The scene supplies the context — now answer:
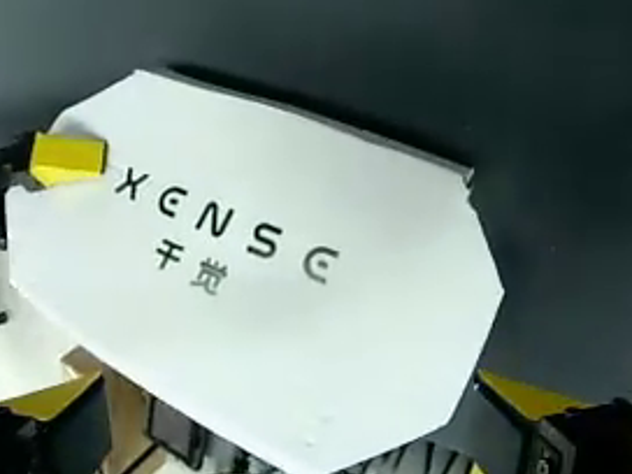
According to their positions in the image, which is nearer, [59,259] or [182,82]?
[59,259]

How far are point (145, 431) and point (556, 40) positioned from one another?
134.9 centimetres

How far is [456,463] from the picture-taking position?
1.02 m

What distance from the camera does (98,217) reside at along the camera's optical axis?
0.22 meters

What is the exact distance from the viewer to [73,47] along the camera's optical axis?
320mm

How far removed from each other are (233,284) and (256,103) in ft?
0.30

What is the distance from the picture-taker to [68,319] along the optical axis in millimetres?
211

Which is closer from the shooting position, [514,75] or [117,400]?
[514,75]

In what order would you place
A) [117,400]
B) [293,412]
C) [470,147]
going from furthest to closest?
[117,400] → [470,147] → [293,412]

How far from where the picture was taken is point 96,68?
31.6 cm

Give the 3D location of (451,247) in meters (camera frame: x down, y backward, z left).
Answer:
(0.005, -0.203, -0.058)

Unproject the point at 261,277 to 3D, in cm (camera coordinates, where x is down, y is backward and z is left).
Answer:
(1.7, -20.2, 2.3)

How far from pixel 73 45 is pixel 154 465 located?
1.64m

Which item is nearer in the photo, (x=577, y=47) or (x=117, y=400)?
(x=577, y=47)

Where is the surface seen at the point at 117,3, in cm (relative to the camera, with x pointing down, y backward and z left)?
(-16.0, -28.9, 13.6)

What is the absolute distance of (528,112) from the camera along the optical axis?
21.5 cm

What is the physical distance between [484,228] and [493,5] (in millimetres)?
113

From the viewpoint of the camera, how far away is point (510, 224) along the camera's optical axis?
0.24 meters

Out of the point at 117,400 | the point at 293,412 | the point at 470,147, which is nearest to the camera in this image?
the point at 293,412

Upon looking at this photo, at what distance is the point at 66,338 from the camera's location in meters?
1.93

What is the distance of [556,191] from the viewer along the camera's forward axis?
8.75 inches

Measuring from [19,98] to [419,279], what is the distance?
37.7 cm

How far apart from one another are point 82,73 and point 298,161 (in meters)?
0.21
